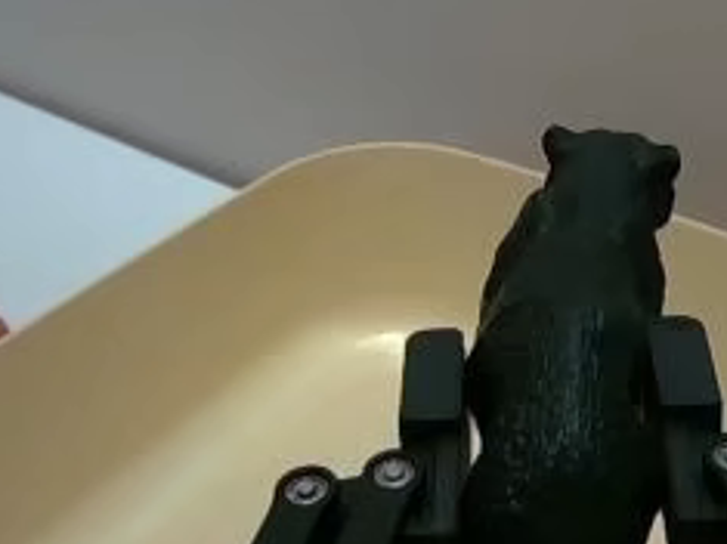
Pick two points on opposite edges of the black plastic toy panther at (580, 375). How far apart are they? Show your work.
Physical span ≈ 2.4 cm
Edges: (468, 369), (650, 379)
Apparent span = √((650 − 468)² + (379 − 369)²) = 182 px
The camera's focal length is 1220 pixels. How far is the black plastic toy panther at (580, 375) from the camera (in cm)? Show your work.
Depth = focal length × physical span ÷ apparent span = 1220 × 2.4 ÷ 182 = 16.1 cm
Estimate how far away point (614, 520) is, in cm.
14.9
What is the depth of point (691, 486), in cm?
14.9
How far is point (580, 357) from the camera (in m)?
0.16
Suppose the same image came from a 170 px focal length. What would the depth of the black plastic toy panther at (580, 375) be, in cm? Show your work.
Depth = focal length × physical span ÷ apparent span = 170 × 2.4 ÷ 182 = 2.2 cm
